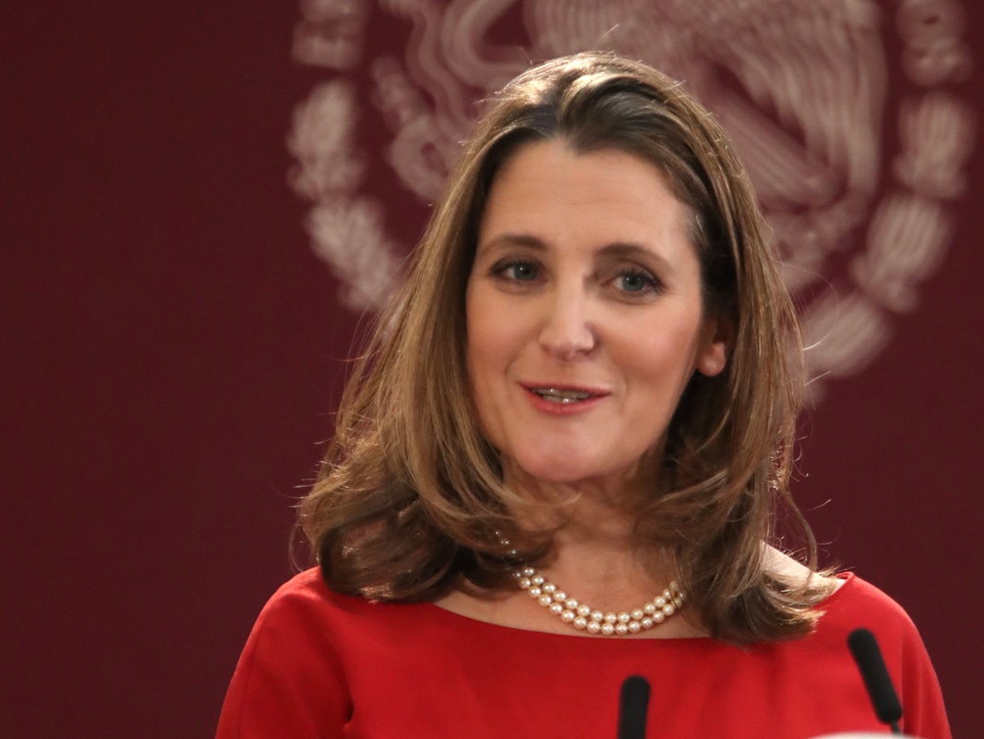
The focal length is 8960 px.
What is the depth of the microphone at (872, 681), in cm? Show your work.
Edge pixels: (856, 628), (900, 733)
Actual span across the view ~ 5.4 cm
Span in the image = sqrt((900 - 856)**2 + (733 - 628)**2) = 114 px
Depth = focal length * actual span / span in the image = 8960 * 5.4 / 114 = 424.4 cm
